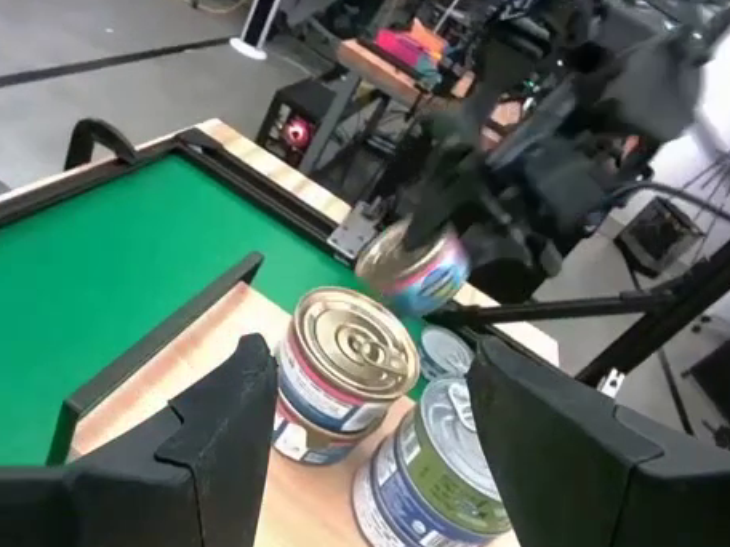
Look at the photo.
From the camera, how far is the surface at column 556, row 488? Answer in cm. approximately 7.5 centimetres
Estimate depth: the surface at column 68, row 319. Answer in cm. approximately 50.4 centimetres
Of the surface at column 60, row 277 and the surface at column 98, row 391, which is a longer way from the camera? the surface at column 60, row 277
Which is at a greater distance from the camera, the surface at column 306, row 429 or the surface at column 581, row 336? the surface at column 581, row 336
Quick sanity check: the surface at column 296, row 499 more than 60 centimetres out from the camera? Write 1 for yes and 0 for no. 0
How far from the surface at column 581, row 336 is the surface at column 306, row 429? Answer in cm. approximately 296.2 centimetres
